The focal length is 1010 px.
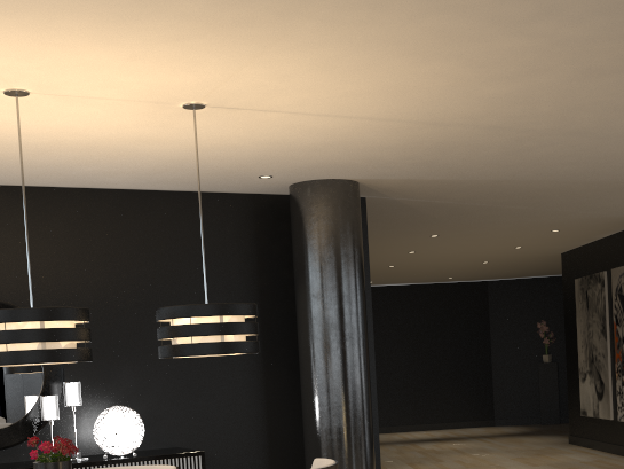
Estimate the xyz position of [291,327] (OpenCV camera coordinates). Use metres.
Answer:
(-0.17, 0.75, 8.28)

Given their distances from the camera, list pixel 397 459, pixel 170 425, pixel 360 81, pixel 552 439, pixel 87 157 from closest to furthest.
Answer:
pixel 360 81 → pixel 87 157 → pixel 170 425 → pixel 397 459 → pixel 552 439

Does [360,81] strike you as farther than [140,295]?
No

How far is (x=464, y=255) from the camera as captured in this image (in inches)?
552

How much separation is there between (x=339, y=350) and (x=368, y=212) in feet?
7.45

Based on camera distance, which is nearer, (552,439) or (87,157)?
(87,157)

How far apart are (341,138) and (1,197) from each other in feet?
8.49

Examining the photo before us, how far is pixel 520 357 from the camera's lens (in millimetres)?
18591

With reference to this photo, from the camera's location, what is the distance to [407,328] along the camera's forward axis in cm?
1868

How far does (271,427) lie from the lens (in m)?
8.08

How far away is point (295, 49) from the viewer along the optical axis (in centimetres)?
471

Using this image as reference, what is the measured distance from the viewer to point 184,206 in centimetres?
804

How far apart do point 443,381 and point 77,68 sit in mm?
14604

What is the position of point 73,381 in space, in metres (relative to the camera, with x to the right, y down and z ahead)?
(-1.75, 1.07, 7.46)

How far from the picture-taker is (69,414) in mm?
7407

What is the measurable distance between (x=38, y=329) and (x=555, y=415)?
48.4 feet

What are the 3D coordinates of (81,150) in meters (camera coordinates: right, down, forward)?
(-1.41, -0.50, 6.51)

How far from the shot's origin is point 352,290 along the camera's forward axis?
7794mm

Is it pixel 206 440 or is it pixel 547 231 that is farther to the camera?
pixel 547 231

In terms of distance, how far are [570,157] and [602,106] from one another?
1.51 m

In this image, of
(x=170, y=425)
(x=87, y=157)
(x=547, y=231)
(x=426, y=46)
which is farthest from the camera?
(x=547, y=231)

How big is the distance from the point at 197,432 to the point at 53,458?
9.62ft

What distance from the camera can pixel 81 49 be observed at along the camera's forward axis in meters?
4.59
